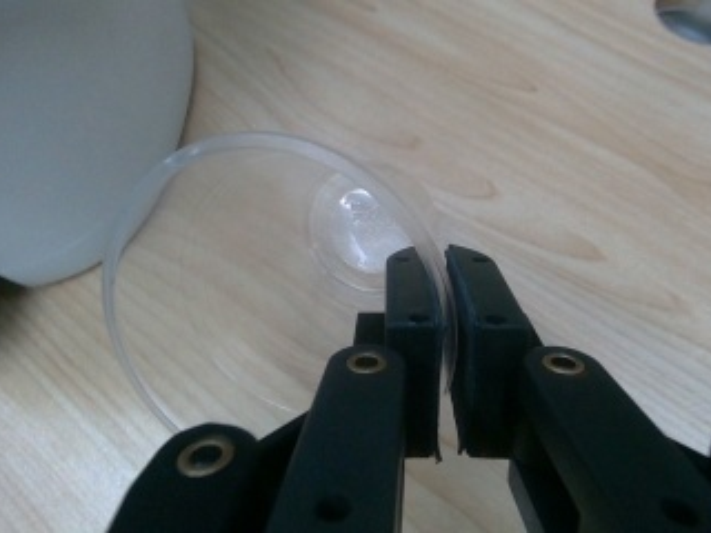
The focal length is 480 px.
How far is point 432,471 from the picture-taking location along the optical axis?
0.158 metres

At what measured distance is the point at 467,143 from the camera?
0.707 ft

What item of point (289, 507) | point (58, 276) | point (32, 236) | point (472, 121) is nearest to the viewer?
point (289, 507)

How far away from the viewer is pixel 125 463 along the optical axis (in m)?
0.168

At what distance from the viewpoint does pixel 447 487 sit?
0.511ft

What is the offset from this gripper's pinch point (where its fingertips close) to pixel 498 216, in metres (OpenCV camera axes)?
(0.043, -0.027, 0.086)

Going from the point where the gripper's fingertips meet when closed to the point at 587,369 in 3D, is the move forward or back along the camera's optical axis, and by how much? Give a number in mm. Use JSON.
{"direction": "back", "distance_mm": 44}

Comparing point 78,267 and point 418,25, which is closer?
point 78,267

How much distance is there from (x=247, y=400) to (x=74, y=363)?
69mm

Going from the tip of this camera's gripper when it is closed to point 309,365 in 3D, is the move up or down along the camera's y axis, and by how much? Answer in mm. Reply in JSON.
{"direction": "down", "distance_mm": 29}

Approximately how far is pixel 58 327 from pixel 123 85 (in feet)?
0.310

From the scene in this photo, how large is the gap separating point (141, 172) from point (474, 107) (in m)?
0.148

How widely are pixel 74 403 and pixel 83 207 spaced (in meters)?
0.070

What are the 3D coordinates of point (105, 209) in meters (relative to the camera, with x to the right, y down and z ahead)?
(-0.092, -0.021, 0.185)

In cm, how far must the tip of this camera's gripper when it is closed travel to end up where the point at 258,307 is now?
8.9

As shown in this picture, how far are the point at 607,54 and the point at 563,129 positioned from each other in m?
0.058

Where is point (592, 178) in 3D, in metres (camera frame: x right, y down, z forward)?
(0.103, -0.038, 0.202)

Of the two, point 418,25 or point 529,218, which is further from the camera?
point 418,25

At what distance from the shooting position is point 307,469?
2.08 inches

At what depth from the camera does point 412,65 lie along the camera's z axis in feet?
0.785

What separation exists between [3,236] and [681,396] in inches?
9.21

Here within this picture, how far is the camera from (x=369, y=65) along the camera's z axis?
0.241 meters

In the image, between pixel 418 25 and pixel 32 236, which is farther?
pixel 418 25

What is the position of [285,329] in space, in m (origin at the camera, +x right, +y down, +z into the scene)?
(-0.025, 0.023, 0.181)

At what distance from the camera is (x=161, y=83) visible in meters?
0.203

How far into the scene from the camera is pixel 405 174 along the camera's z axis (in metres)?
0.210

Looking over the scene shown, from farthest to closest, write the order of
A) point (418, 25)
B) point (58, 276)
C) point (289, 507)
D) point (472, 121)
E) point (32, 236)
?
1. point (418, 25)
2. point (472, 121)
3. point (58, 276)
4. point (32, 236)
5. point (289, 507)
